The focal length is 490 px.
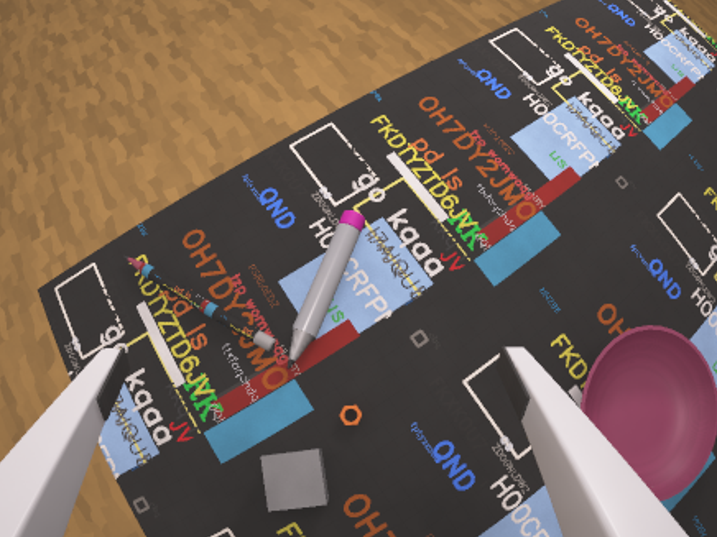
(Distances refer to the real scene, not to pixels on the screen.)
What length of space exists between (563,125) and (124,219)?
39.11 inches

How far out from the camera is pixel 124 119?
1164mm

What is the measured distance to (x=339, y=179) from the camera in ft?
1.223

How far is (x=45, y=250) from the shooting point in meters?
1.030

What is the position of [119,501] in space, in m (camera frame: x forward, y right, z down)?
(0.843, -0.477, 0.491)

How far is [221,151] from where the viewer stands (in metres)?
1.125

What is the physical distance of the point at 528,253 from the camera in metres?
0.353

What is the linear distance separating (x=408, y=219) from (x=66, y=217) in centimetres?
103.8

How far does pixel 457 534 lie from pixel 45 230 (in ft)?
3.850

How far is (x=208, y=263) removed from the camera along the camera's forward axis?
34.8 centimetres

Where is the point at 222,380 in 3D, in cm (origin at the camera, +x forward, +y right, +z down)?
(31.9, -9.1, 7.7)

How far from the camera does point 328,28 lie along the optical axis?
50.11 inches

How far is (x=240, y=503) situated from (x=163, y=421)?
7.8 centimetres

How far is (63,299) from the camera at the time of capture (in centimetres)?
33.5
